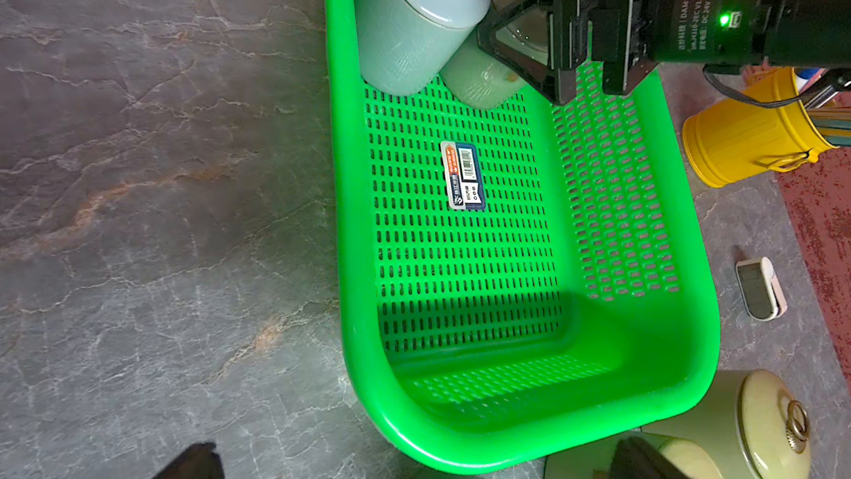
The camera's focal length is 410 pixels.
From the camera's viewpoint, is the gripper to the left of the green basket at (342, 183)?
[A] Yes [B] No
Answer: B
To put the green basket at (342, 183) where the greenish canister at (479, 78) is, should it go right or left in the photo?
[A] left [B] right
Answer: B
Relative to where the greenish canister at (479, 78) is, is the green basket at (342, 183) closer to the lens or farther from it?
[A] farther [B] closer
Answer: B
